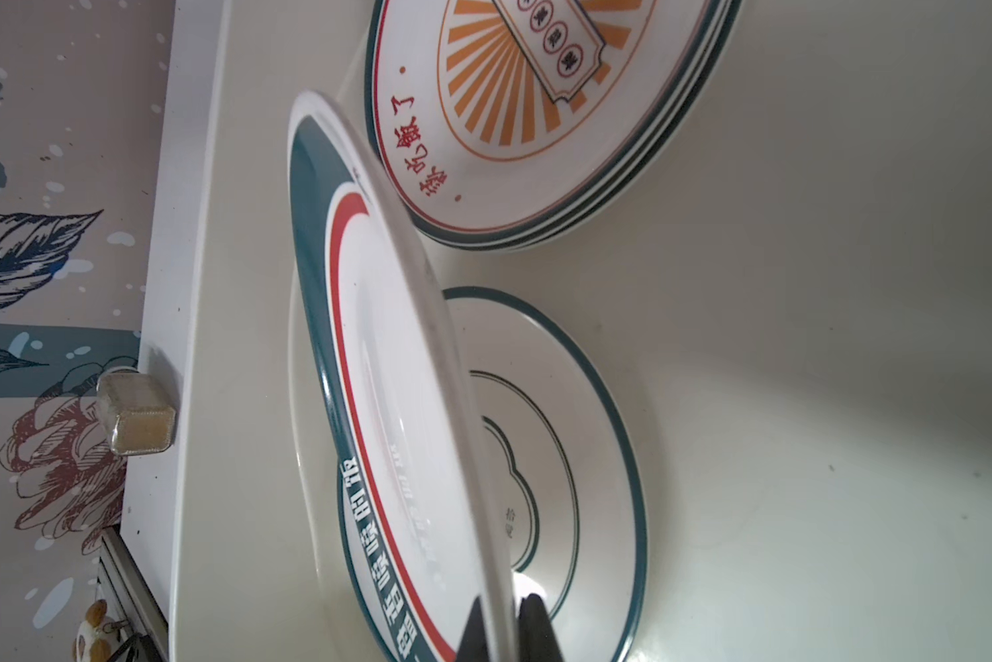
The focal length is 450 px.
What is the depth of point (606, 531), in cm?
17.0
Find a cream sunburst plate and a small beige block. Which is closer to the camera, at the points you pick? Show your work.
Cream sunburst plate: pixel (503, 54), depth ≈ 19.3 cm
Small beige block: pixel (136, 412), depth ≈ 44.8 cm
Comparison: 19.3 < 44.8
Closer: cream sunburst plate
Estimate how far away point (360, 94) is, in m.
0.240
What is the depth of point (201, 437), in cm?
21.6
